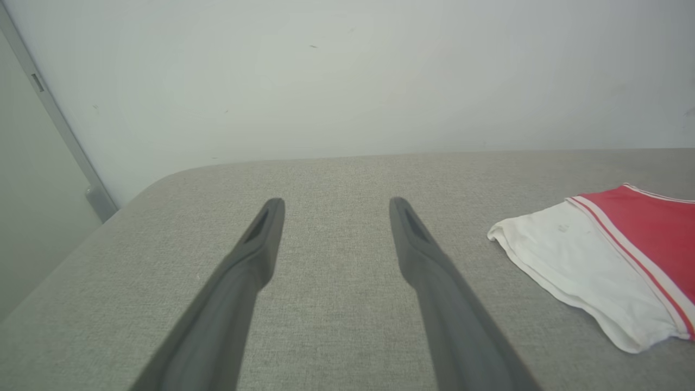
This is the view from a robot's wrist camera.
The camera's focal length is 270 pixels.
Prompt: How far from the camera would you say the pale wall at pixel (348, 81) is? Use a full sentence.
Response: The pale wall at pixel (348, 81) appears at a camera distance of 53.7 cm.

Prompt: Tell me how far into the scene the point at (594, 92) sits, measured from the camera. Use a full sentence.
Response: The point at (594, 92) appears at a camera distance of 53.4 cm.

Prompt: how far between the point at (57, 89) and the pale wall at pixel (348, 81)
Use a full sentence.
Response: From the point at (57, 89) to the pale wall at pixel (348, 81) it is 65.3 cm.

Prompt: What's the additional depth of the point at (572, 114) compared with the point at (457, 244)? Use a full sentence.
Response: Relative to the camera, the point at (572, 114) is deeper than the point at (457, 244) by 30.9 cm.

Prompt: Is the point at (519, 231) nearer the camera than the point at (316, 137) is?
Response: yes

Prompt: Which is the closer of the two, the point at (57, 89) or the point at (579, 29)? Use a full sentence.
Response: The nearer to the camera, of the point at (57, 89) and the point at (579, 29), is the point at (579, 29).

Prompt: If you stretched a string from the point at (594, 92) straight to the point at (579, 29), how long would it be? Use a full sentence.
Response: Taking depth into account, the point at (594, 92) and the point at (579, 29) are 14.3 cm apart.

